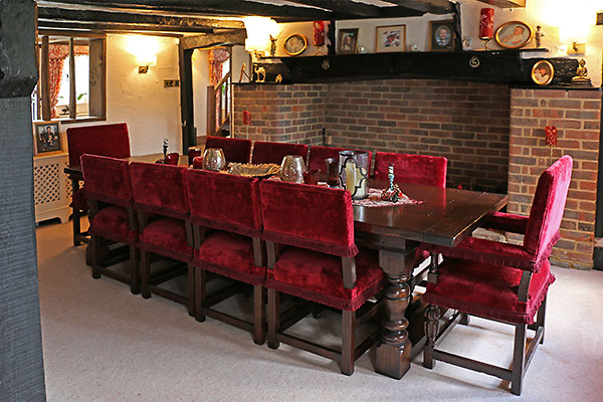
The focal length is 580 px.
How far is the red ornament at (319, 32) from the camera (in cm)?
557.0
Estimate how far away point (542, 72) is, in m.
4.430
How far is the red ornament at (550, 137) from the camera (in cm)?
436.3
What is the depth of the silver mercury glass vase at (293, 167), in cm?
349.6
